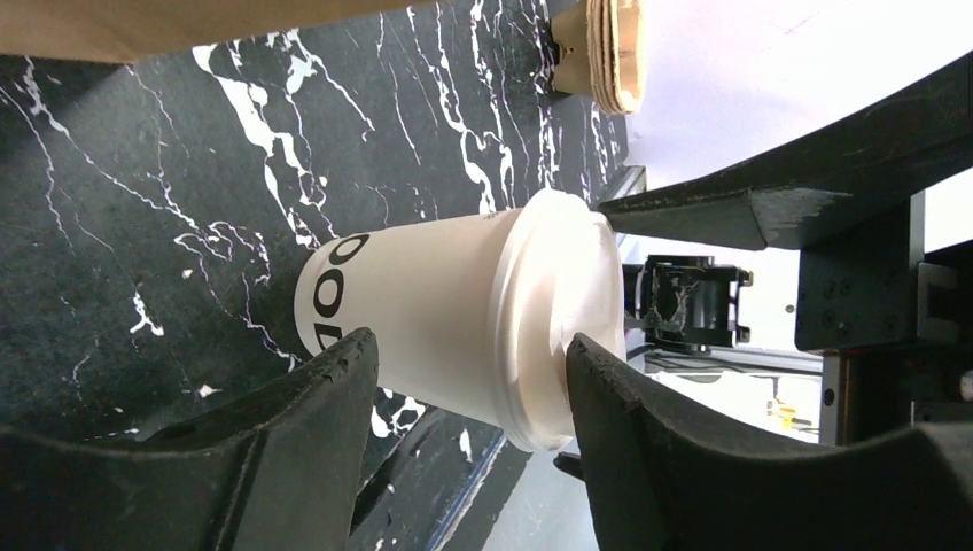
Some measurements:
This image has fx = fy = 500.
the brown paper bag at <116, 31> offset from gripper (L/R): 94 millimetres to the left
the brown paper bag at <116, 31> forward separation from the gripper tips along the gripper's axis: 53 millimetres
